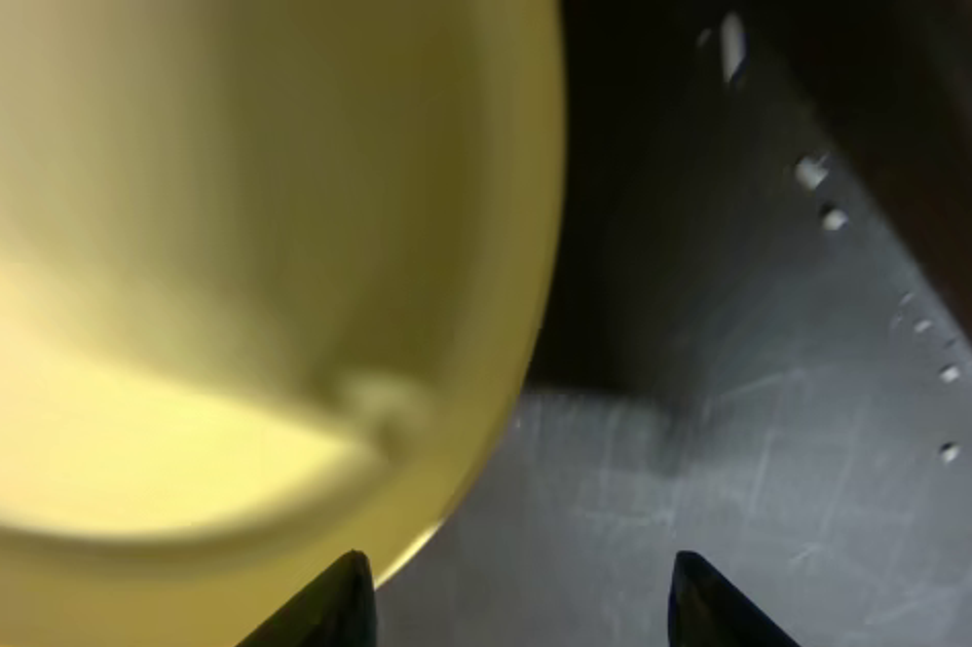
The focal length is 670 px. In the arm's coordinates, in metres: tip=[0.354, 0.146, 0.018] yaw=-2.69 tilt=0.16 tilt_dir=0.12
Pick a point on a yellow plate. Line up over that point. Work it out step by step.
Yellow plate: at (212, 196)
Spot straight below the gripper: (536, 508)
Offset right in the picture ≈ -0.052 m
Offset up in the picture ≈ 0.054 m
Picture right, in the arm's axes = (cos(yaw), sin(yaw)) = (cos(-2.69), sin(-2.69)) = (-0.900, -0.436)
Picture up, in the arm's axes = (-sin(yaw), cos(yaw)) = (0.436, -0.900)
Move = offset right * picture right + offset up * picture up = -0.052 * (-0.900, -0.436) + 0.054 * (0.436, -0.900) = (0.070, -0.026) m
New position = tip + move = (0.354, 0.146) + (0.070, -0.026) = (0.424, 0.120) m
Length of the move = sqrt(0.070^2 + (-0.026)^2) = 0.075 m
Lined up already (within 0.02 m)? 0.075 >= 0.02, so no
